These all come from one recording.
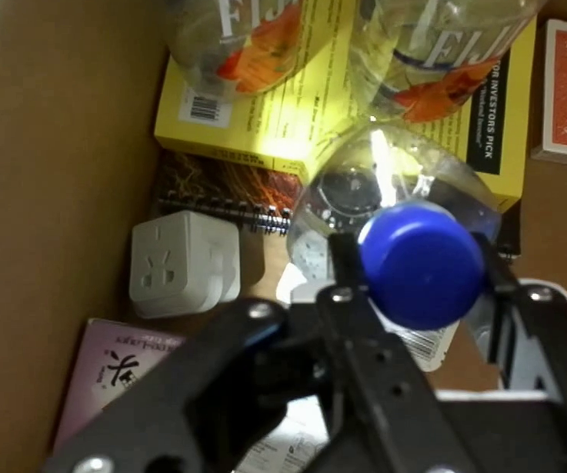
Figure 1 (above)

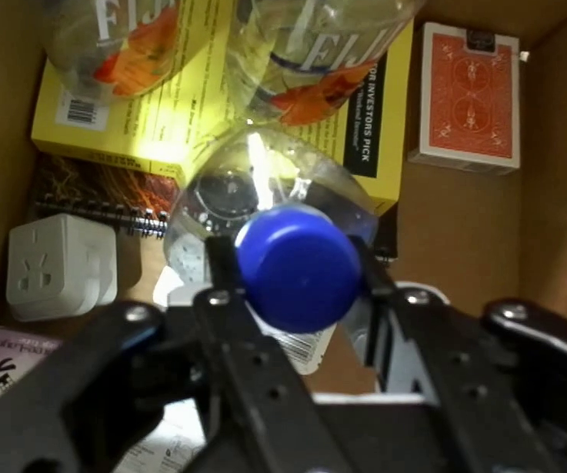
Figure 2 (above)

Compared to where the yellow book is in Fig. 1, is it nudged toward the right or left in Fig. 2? Left
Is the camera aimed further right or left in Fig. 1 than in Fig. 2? Left
